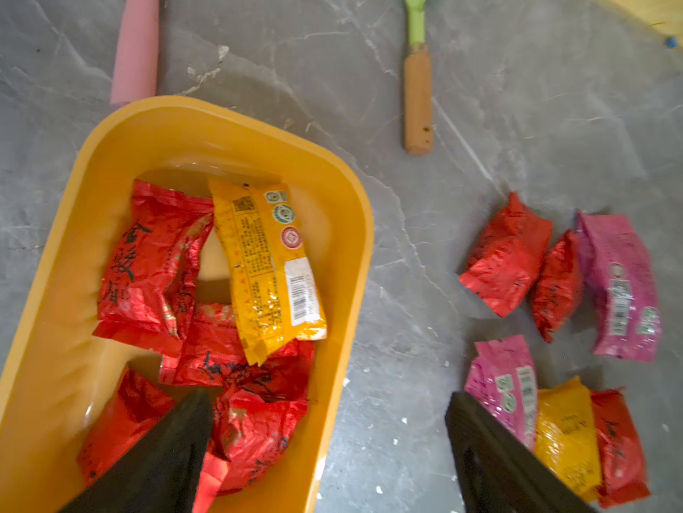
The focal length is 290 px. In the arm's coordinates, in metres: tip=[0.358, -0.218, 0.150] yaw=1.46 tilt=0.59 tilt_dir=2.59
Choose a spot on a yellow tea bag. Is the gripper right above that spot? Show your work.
Yellow tea bag: pixel (279, 314)
Where the gripper would land: (283, 337)
Error right in the image: about -0.004 m
Error up in the image: about 0.014 m
Image right, in the arm's axes = (cos(yaw), sin(yaw)) = (cos(1.46), sin(1.46)) = (0.111, 0.994)
Image up, in the arm's axes = (-sin(yaw), cos(yaw)) = (-0.994, 0.111)
Move = error right * image right + error up * image up = -0.004 * (0.111, 0.994) + 0.014 * (-0.994, 0.111) = (-0.014, -0.002) m
New position = tip + move = (0.358, -0.218) + (-0.014, -0.002) = (0.344, -0.220) m
Length of the move = sqrt((-0.014)^2 + (-0.002)^2) = 0.014 m
Lined up (within 0.02 m)? 0.014 < 0.02, so yes
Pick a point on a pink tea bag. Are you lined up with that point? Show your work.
Pink tea bag: pixel (615, 261)
Where the gripper would land: (283, 337)
Error right in the image: about 0.323 m
Error up in the image: about 0.041 m
Image right, in the arm's axes = (cos(yaw), sin(yaw)) = (cos(1.46), sin(1.46)) = (0.111, 0.994)
Image up, in the arm's axes = (-sin(yaw), cos(yaw)) = (-0.994, 0.111)
Move = error right * image right + error up * image up = 0.323 * (0.111, 0.994) + 0.041 * (-0.994, 0.111) = (-0.005, 0.326) m
New position = tip + move = (0.358, -0.218) + (-0.005, 0.326) = (0.353, 0.108) m
Length of the move = sqrt((-0.005)^2 + 0.326^2) = 0.326 m
Lined up (within 0.02 m)? 0.326 >= 0.02, so no
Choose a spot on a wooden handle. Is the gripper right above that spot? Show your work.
Wooden handle: pixel (416, 67)
Where the gripper would land: (283, 337)
Error right in the image: about 0.118 m
Error up in the image: about 0.198 m
Image right, in the arm's axes = (cos(yaw), sin(yaw)) = (cos(1.46), sin(1.46)) = (0.111, 0.994)
Image up, in the arm's axes = (-sin(yaw), cos(yaw)) = (-0.994, 0.111)
Move = error right * image right + error up * image up = 0.118 * (0.111, 0.994) + 0.198 * (-0.994, 0.111) = (-0.184, 0.139) m
New position = tip + move = (0.358, -0.218) + (-0.184, 0.139) = (0.174, -0.079) m
Length of the move = sqrt((-0.184)^2 + 0.139^2) = 0.231 m
Lined up (within 0.02 m)? 0.231 >= 0.02, so no
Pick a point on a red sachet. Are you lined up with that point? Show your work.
Red sachet: pixel (507, 254)
Where the gripper would land: (283, 337)
Error right in the image: about 0.196 m
Error up in the image: about 0.049 m
Image right, in the arm's axes = (cos(yaw), sin(yaw)) = (cos(1.46), sin(1.46)) = (0.111, 0.994)
Image up, in the arm's axes = (-sin(yaw), cos(yaw)) = (-0.994, 0.111)
Move = error right * image right + error up * image up = 0.196 * (0.111, 0.994) + 0.049 * (-0.994, 0.111) = (-0.027, 0.200) m
New position = tip + move = (0.358, -0.218) + (-0.027, 0.200) = (0.331, -0.018) m
Length of the move = sqrt((-0.027)^2 + 0.200^2) = 0.202 m
Lined up (within 0.02 m)? 0.202 >= 0.02, so no
